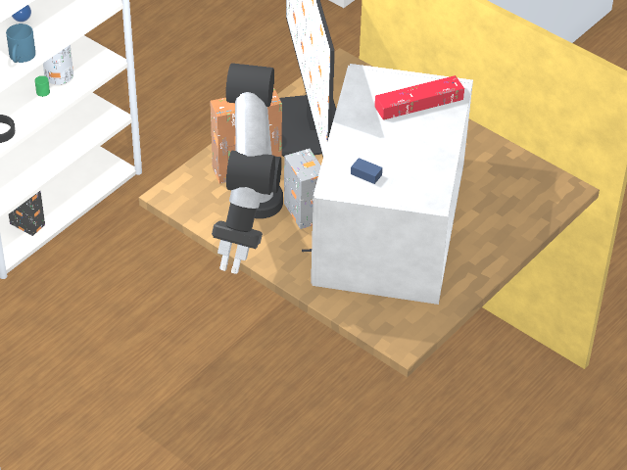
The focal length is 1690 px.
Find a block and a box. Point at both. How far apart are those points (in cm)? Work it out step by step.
Block: pixel (366, 170), depth ≈ 369.8 cm
Box: pixel (301, 185), depth ≈ 389.3 cm
Difference in the image plane ≈ 14.8 cm
Depth difference = 389.3 - 369.8 = 19.5 cm
Distance = √(difference in the image plane² + depth difference²) = √(14.8² + 19.5²) = 24.5 cm
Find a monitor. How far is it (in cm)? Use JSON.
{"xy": [317, 77], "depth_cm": 393.7}
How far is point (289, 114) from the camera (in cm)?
427.0
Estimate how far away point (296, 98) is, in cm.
431.4
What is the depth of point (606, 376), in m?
4.690
